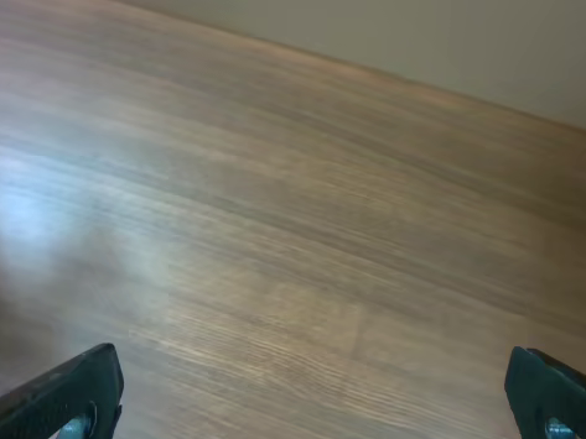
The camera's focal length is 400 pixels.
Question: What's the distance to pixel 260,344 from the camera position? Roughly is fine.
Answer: 388 mm

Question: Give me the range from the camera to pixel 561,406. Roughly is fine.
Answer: 72 mm

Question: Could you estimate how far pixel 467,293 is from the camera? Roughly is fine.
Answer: 402 mm

